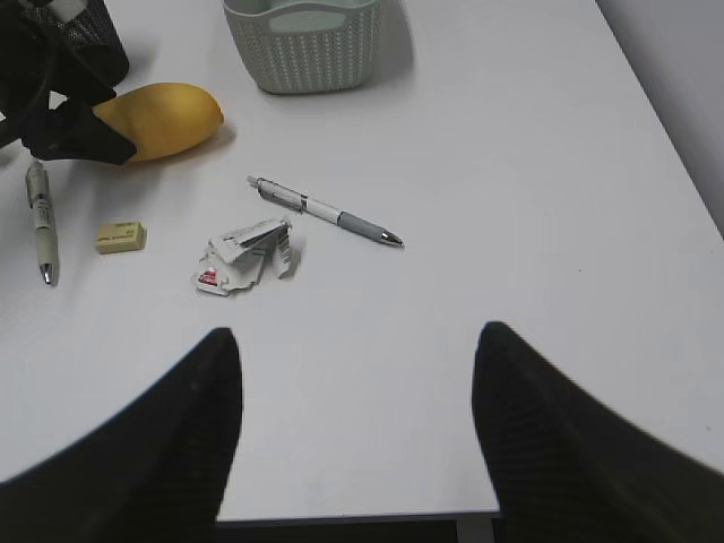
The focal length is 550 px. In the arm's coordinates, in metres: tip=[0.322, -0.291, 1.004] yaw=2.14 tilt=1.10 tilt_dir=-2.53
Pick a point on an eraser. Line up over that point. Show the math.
Eraser: pixel (119, 236)
Spot straight below the gripper: below the image
Gap right in the image ≈ -0.194 m
Gap up in the image ≈ 0.222 m
Image right, in the arm's axes = (cos(yaw), sin(yaw)) = (cos(2.14), sin(2.14)) = (-0.539, 0.842)
Image up, in the arm's axes = (-sin(yaw), cos(yaw)) = (-0.842, -0.539)
Move = gap right × image right + gap up × image up = -0.194 × (-0.539, 0.842) + 0.222 × (-0.842, -0.539) = (-0.082, -0.283) m
Goal = tip + move = (0.322, -0.291) + (-0.082, -0.283) = (0.240, -0.574) m
Length of the move = √((-0.082)² + (-0.283)²) = 0.295 m
Lined up before moving (within 0.02 m)? 0.295 ≥ 0.02, so no
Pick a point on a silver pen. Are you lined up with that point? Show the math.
Silver pen: pixel (273, 191)
Spot straight below the gripper: below the image
Gap right in the image ≈ -0.081 m
Gap up in the image ≈ 0.265 m
Image right, in the arm's axes = (cos(yaw), sin(yaw)) = (cos(2.14), sin(2.14)) = (-0.539, 0.842)
Image up, in the arm's axes = (-sin(yaw), cos(yaw)) = (-0.842, -0.539)
Move = gap right × image right + gap up × image up = -0.081 × (-0.539, 0.842) + 0.265 × (-0.842, -0.539) = (-0.179, -0.211) m
Goal = tip + move = (0.322, -0.291) + (-0.179, -0.211) = (0.143, -0.502) m
Length of the move = √((-0.179)² + (-0.211)²) = 0.277 m
Lined up (within 0.02 m)? 0.277 ≥ 0.02, so no
